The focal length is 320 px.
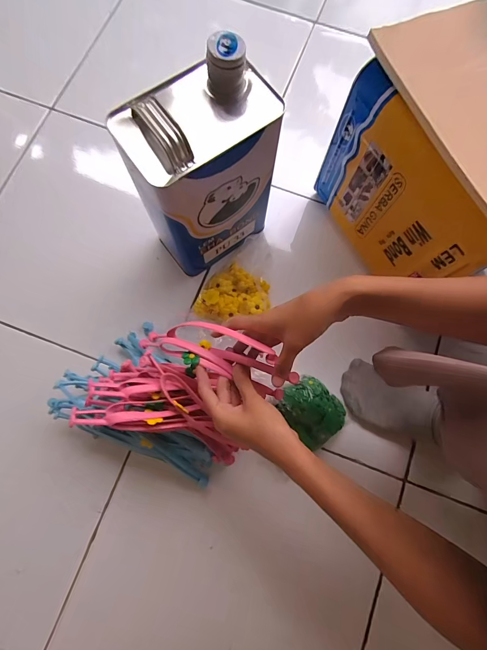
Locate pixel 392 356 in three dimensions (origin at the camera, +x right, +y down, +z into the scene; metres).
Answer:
(0.139, 0.029, 0.303)

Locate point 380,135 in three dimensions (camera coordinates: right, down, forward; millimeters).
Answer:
(157, -217, 368)

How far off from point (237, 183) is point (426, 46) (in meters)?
0.234

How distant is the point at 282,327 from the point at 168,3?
0.833m

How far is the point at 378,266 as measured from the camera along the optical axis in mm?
496

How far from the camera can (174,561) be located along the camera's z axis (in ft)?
1.535

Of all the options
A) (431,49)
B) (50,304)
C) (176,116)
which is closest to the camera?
(431,49)

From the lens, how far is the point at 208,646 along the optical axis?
17.41 inches

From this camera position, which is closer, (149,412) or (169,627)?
(149,412)

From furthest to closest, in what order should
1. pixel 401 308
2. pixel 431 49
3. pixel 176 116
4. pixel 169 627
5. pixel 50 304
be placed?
pixel 176 116 → pixel 50 304 → pixel 169 627 → pixel 431 49 → pixel 401 308

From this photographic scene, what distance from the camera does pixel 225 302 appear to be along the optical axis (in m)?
0.489

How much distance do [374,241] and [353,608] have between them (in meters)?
0.515

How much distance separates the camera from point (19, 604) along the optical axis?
0.435 meters

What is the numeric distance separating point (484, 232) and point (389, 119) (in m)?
0.158

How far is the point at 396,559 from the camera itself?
0.258m

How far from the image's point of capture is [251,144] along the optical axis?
0.331 metres

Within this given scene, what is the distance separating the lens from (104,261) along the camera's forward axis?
1.918 feet

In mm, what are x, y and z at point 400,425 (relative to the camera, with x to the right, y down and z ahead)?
(225, 144, 463)

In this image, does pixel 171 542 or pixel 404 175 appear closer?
pixel 404 175

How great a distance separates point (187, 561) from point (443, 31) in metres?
0.723

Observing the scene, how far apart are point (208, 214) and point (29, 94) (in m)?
1.202

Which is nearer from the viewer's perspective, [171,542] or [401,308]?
[401,308]

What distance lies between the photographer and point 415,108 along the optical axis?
1.030ft
